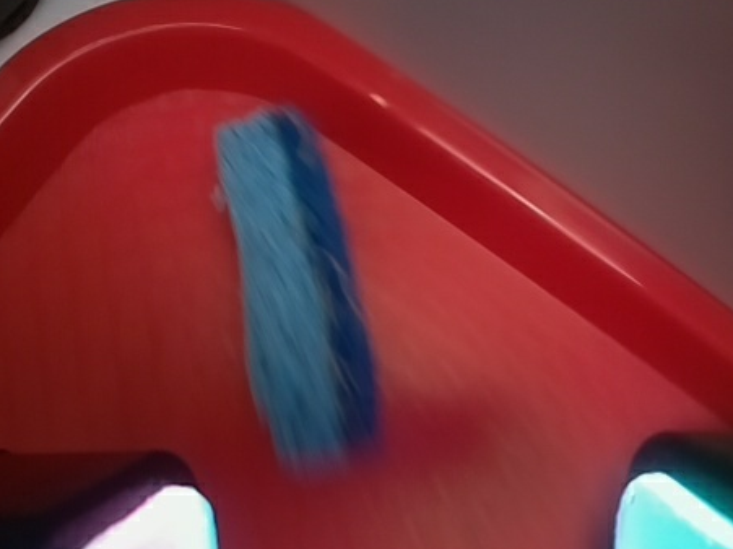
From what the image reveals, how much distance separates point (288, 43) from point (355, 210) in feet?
0.162

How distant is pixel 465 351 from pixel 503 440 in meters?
0.027

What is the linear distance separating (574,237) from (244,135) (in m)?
0.093

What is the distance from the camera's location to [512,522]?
14.1 centimetres

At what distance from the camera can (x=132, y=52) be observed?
0.147 meters

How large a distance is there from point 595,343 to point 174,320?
119 mm

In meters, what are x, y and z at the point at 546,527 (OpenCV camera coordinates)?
(0.050, 0.070, 0.142)

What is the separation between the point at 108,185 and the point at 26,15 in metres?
0.067

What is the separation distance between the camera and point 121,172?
0.490 ft

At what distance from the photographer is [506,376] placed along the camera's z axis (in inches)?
5.87

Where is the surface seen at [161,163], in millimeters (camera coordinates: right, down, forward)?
(-57, -31, 151)

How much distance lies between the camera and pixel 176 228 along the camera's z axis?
0.485 feet

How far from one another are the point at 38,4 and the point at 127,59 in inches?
1.90

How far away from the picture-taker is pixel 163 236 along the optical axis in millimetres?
147

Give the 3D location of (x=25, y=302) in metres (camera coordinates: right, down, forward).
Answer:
(-0.089, 0.007, 0.139)

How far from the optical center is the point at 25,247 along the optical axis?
0.142 metres

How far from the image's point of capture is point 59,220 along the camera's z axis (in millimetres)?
145

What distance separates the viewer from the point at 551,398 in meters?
0.149
